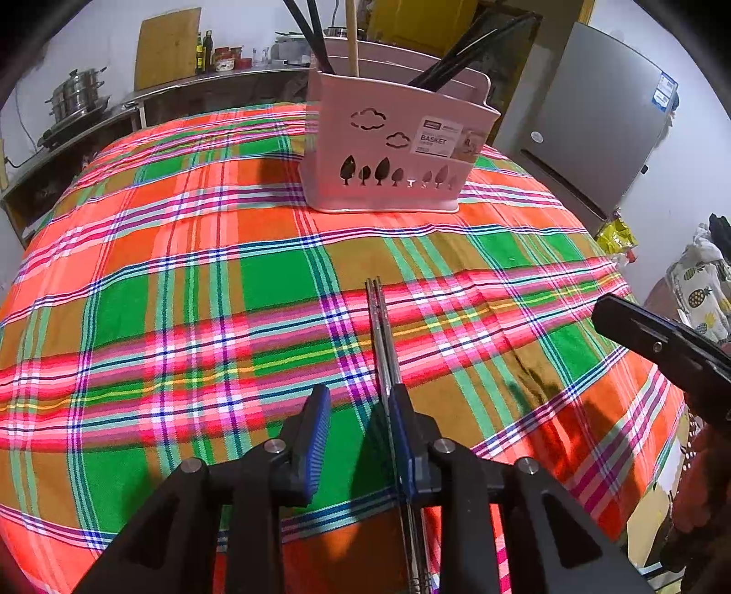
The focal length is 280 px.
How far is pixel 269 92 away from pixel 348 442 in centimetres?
171.7

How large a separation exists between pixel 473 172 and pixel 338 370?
1.066ft

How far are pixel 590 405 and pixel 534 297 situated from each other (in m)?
0.100

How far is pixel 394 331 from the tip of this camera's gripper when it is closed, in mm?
43

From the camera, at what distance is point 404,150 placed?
0.597ft

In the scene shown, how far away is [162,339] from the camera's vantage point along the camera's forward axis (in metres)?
0.126

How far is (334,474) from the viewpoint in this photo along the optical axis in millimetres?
109

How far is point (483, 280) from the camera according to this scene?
19.4 centimetres

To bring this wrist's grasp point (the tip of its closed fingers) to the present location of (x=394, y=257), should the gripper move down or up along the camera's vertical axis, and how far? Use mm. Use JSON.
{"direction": "up", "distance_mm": 78}

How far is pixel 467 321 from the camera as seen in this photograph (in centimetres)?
17.1

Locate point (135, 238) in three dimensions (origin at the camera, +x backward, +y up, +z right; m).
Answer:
(-0.155, 0.062, -0.172)

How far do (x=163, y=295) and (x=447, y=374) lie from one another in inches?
6.81

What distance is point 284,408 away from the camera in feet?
0.402

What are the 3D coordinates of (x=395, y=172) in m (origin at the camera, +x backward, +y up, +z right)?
(-0.199, 0.116, 0.026)

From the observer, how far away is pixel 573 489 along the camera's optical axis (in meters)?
0.113

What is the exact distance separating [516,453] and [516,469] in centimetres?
7.9

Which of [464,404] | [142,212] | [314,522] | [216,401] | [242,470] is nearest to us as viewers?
[242,470]

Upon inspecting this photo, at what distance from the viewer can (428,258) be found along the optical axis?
198 mm

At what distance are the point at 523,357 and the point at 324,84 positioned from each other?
219 mm

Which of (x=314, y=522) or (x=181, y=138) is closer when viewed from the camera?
(x=314, y=522)

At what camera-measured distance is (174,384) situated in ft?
0.378

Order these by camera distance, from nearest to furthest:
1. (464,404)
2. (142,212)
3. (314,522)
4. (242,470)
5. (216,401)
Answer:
1. (242,470)
2. (314,522)
3. (216,401)
4. (464,404)
5. (142,212)

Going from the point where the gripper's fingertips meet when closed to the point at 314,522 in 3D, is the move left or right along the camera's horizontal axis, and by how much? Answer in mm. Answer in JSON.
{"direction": "left", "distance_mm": 20}

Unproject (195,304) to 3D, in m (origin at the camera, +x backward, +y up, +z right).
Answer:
(-0.141, 0.009, -0.096)

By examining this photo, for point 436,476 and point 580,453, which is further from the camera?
point 580,453

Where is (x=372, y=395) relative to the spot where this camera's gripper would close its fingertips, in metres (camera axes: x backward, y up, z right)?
(-0.004, -0.002, 0.005)

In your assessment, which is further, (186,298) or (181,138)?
(181,138)
